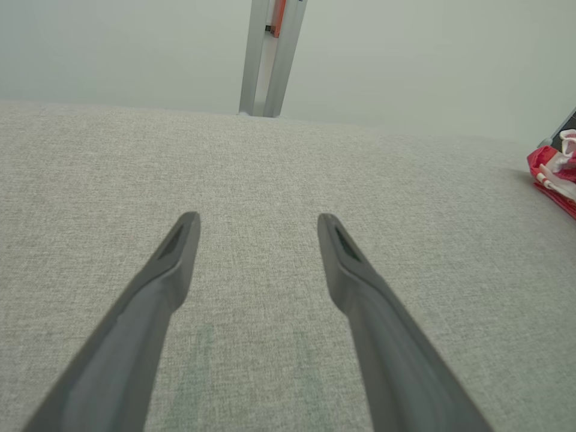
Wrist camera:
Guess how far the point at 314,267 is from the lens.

18.7 centimetres

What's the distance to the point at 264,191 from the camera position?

23.0 centimetres

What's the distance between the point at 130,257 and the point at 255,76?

54.2 centimetres

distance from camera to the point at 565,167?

32.9 centimetres

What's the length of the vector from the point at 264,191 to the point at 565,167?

32.6 centimetres

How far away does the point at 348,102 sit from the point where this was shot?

69.3 centimetres

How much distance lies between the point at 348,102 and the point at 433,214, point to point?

50.6 centimetres

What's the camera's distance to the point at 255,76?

59.7 centimetres

